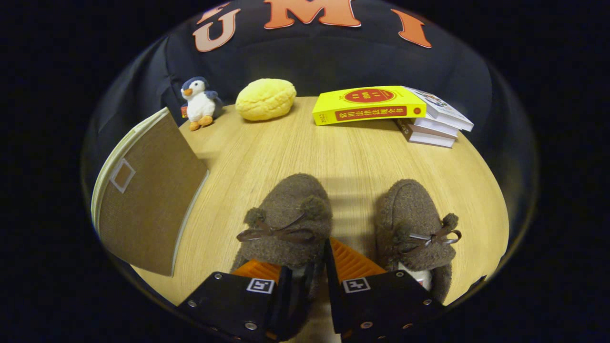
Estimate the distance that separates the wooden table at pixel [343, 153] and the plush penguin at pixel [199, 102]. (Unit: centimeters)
49.4 cm.
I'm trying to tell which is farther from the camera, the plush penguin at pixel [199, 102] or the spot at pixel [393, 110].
The plush penguin at pixel [199, 102].
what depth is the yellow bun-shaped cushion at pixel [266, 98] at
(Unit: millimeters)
327 mm.
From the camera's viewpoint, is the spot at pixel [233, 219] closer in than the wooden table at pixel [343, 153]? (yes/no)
Yes.
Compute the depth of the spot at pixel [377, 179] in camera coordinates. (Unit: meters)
0.241 m.
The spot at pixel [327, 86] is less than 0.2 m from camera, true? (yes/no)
No.
